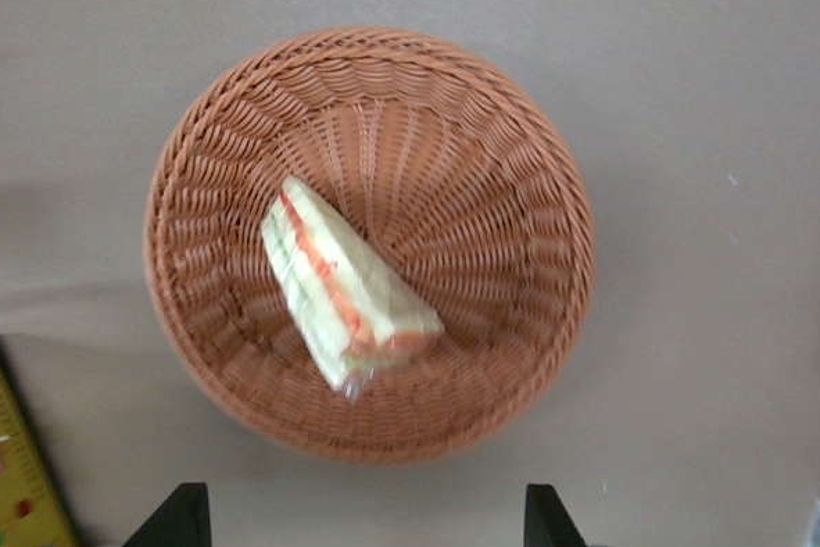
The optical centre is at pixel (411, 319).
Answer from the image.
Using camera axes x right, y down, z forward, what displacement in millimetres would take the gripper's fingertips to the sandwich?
(-27, -70, 142)
